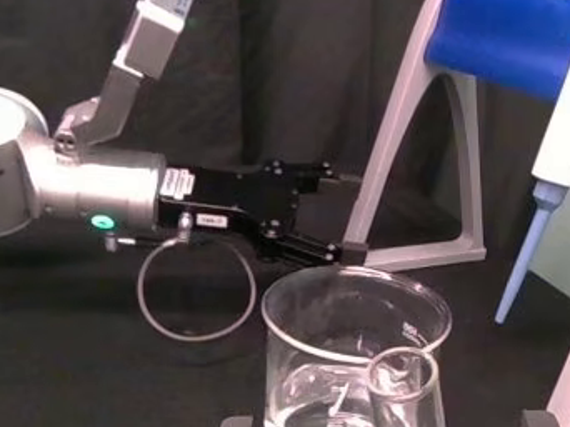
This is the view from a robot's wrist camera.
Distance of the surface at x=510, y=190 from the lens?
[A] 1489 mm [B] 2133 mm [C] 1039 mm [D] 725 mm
C
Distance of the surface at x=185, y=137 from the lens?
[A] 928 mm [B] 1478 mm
A
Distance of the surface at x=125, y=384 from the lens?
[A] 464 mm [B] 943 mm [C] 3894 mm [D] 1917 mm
A
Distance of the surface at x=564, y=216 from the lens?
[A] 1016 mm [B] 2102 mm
A
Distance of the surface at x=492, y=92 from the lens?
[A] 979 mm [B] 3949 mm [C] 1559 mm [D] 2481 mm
A
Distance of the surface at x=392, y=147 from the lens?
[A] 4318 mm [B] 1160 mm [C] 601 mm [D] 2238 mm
C
